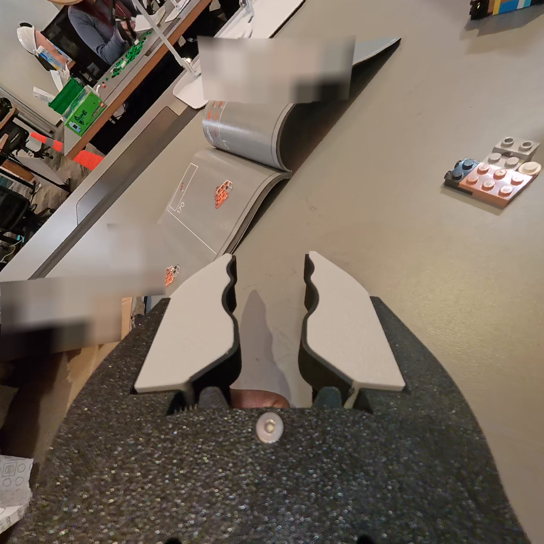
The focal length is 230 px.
<question>Less than 60 cm between the lens and pixel <63, 108>?</question>
<answer>Nope</answer>
<question>Need the camera-distance difference: pixel <2, 40> minus pixel <398, 390>. No need to be exact. Use a full sentence.</question>
<answer>How much farther pixel <2, 40> is than pixel <398, 390> from the camera: 466 cm.</answer>
<question>Tell me the distance from the viewpoint to pixel <8, 27>. No need to be exact. Use a full sentence.</question>
<answer>The depth at pixel <8, 27> is 465 cm.</answer>
<question>If I'm looking through this camera, how far away is pixel <499, 414>? No need to be exact. Use a full sentence.</question>
<answer>The camera's distance to pixel <499, 414> comes out to 10 cm.</answer>
<question>Camera distance of pixel <255, 384>? No need to be exact. Use a full sentence.</question>
<answer>The image puts pixel <255, 384> at a depth of 15 cm.</answer>
<question>From the camera, how far is pixel <304, 151>? No need to be exact. Use a full sentence.</question>
<answer>From the lens, pixel <304, 151> is about 21 cm away.</answer>
